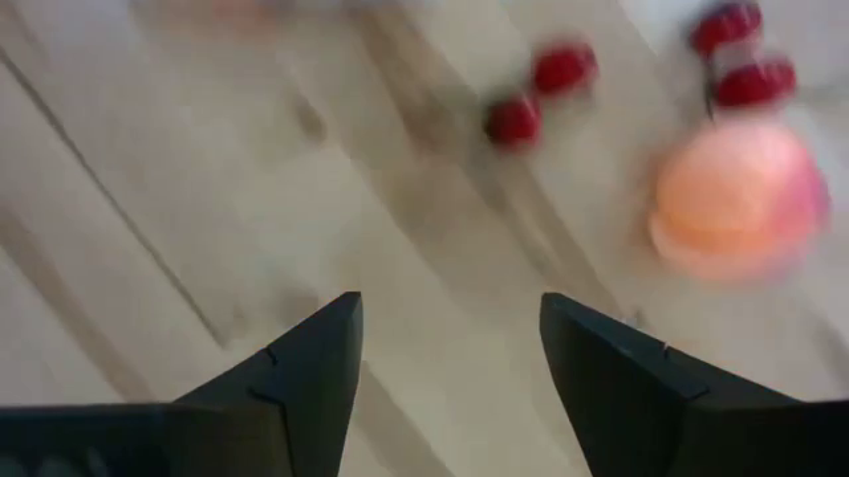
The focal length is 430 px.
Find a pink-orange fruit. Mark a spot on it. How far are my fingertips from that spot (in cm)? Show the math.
Where the fingertips would meet: pixel (464, 313), depth ≈ 10.9 cm
Pink-orange fruit: pixel (739, 196), depth ≈ 14.9 cm
Ahead = object depth − fingertip depth = 14.9 − 10.9 = 4.0 cm
Right of the fingertips ≈ 10.0 cm
Down from the fingertips ≈ -3.3 cm
Distance = √(ahead² + right² + down²) = √(4.0² + 10.0² + (-3.3)²) = 11.3 cm
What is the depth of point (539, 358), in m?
0.188
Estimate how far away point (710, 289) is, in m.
0.191
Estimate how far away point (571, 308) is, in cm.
9.5
